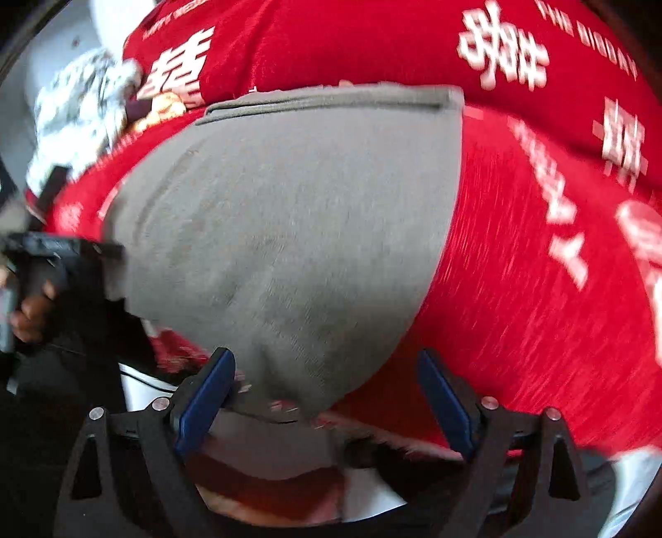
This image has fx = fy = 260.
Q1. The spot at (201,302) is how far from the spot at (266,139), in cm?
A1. Close to 16.2 centimetres.

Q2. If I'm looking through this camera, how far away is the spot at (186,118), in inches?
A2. That's 18.9 inches.

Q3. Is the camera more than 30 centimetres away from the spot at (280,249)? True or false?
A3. False

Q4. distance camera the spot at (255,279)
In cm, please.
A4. Close to 15.2 centimetres.

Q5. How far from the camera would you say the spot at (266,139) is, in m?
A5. Roughly 0.213 metres from the viewpoint.

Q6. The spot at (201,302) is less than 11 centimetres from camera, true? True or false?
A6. False

